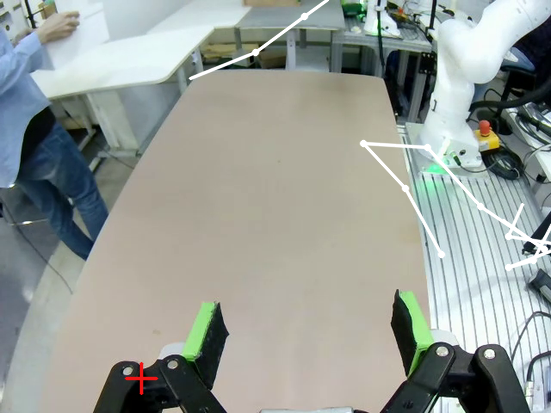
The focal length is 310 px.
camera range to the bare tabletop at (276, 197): 0.59 m
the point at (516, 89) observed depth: 1.83 m
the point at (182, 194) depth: 0.61 m
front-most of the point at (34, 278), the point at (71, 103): The point at (34, 278)
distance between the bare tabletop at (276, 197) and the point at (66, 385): 0.51 m
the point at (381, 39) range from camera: 1.63 m
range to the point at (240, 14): 1.82 m
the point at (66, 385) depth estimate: 0.36 m
